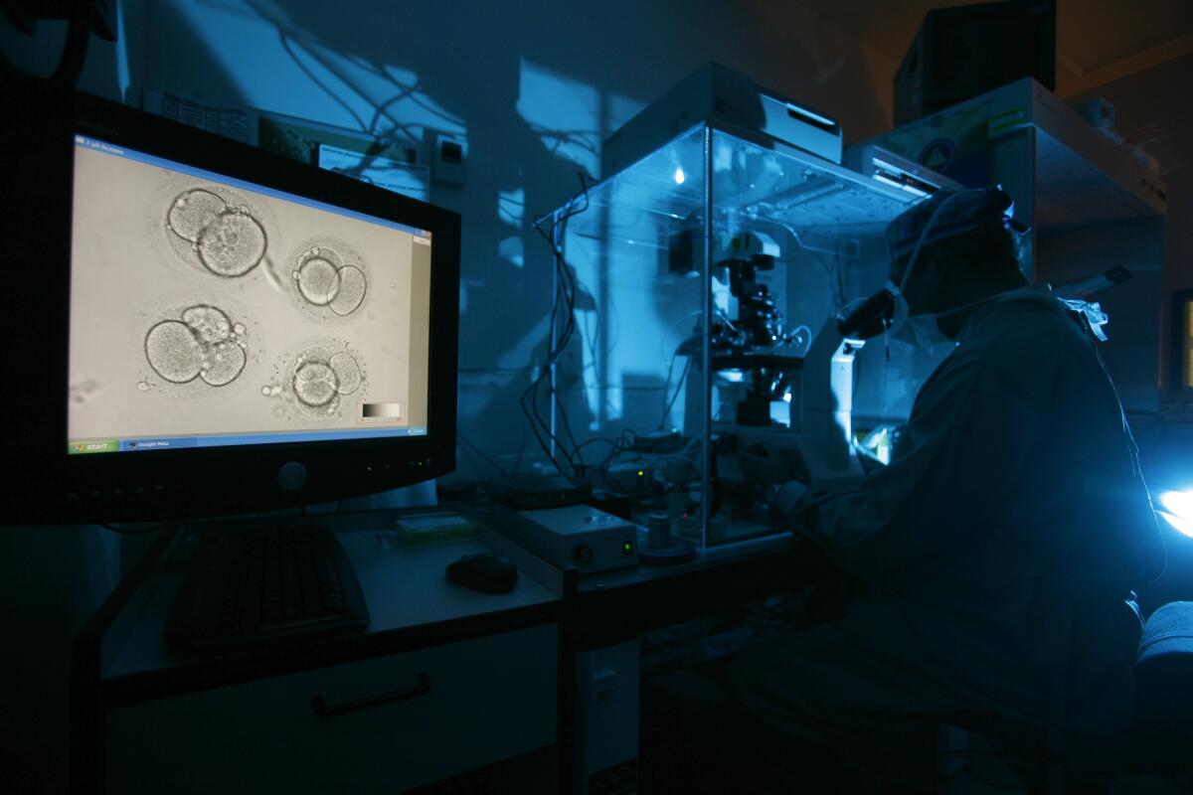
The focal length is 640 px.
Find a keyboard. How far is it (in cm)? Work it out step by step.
Location: (263, 589)
Edges: (171, 605), (354, 572)
Span in the image = √((354 - 171)² + (605 - 572)²) = 186 px
Actual span ≈ 21.9 cm
Distance from the camera = focal length × actual span / span in the image = 640 × 21.9 / 186 = 75.4 cm
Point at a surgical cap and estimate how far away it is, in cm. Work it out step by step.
Location: (950, 219)
Edges: (887, 235), (1014, 203)
Span in the image = √((1014 - 887)² + (235 - 203)²) = 131 px
Actual span ≈ 25.8 cm
Distance from the camera = focal length × actual span / span in the image = 640 × 25.8 / 131 = 126.0 cm
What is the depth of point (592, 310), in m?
1.731
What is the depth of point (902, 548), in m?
1.057
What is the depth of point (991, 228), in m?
1.238
